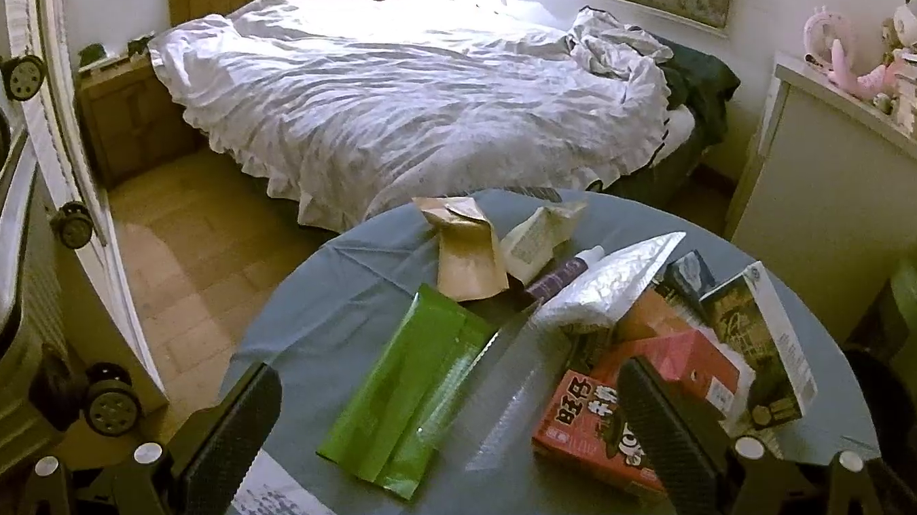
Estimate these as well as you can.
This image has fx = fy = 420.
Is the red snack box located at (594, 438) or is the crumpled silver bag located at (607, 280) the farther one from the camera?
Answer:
Looks like the crumpled silver bag.
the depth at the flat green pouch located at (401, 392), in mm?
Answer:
It's about 247 mm away.
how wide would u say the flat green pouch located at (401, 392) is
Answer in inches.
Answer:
Approximately 2.3 in.
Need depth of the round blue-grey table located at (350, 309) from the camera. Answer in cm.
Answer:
Around 30.9 cm.
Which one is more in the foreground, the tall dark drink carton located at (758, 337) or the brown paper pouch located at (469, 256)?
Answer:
Closer: the tall dark drink carton
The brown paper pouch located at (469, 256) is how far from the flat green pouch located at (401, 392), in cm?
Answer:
They're about 13.2 cm apart.
